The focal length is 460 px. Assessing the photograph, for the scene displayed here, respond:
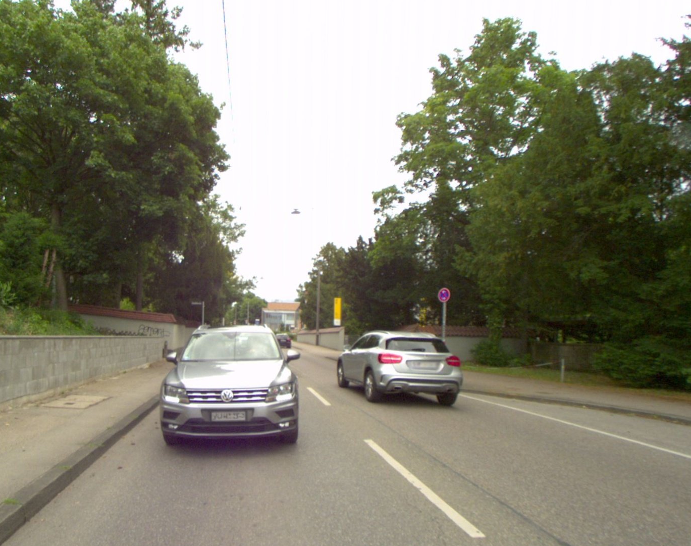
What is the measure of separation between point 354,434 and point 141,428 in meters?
3.59

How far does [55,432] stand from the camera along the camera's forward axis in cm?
581

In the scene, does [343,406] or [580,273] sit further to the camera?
[580,273]

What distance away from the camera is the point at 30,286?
11.4 metres

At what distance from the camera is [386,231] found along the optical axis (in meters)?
24.8

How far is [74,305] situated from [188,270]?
23.6ft

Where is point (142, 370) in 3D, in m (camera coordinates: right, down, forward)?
(-7.74, 3.61, 15.91)

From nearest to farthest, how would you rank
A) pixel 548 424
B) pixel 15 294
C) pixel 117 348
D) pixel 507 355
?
pixel 548 424, pixel 15 294, pixel 117 348, pixel 507 355

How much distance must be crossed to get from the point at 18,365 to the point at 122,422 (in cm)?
202

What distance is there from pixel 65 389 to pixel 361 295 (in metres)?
21.0

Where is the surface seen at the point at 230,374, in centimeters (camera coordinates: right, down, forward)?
(-155, 133, 583)

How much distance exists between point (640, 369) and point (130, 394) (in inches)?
559

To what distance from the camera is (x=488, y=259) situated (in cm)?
1839

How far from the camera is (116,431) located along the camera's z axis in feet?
20.4

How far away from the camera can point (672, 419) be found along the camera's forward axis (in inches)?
407

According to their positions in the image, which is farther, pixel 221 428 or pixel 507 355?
pixel 507 355

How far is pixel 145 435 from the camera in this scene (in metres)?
6.69

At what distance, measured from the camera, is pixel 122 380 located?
12162mm

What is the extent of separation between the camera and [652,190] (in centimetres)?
1585

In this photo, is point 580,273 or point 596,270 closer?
point 596,270

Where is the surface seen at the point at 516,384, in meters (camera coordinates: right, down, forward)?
(5.28, 3.71, 16.24)

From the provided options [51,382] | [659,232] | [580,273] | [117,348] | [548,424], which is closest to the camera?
[51,382]

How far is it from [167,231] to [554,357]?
18.9 metres
